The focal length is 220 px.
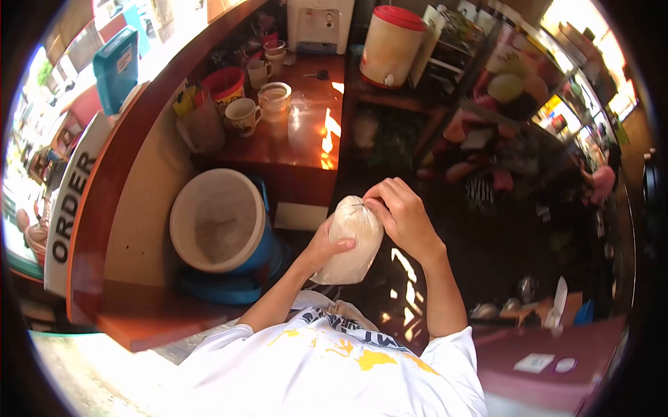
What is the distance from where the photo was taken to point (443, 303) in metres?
0.282

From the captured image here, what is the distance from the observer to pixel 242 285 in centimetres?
80.8

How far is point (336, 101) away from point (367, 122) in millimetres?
583

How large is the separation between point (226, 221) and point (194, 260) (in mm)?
193

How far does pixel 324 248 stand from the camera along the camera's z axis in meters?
0.333

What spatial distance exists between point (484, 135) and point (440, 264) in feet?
4.164

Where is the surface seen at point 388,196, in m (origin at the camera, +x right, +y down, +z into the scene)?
(0.078, -0.009, 0.286)

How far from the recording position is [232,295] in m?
0.716

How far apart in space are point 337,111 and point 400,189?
584 mm

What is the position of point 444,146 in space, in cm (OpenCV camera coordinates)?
(74.6, -37.9, 124.9)

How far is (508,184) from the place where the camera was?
58.66 inches

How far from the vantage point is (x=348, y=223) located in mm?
313

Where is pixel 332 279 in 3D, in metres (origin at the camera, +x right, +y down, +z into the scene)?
(0.001, 0.146, 0.394)

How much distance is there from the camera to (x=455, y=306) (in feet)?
0.918

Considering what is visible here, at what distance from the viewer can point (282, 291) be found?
0.354 m

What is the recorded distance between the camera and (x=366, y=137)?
54.81 inches

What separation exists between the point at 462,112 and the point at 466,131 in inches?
6.59
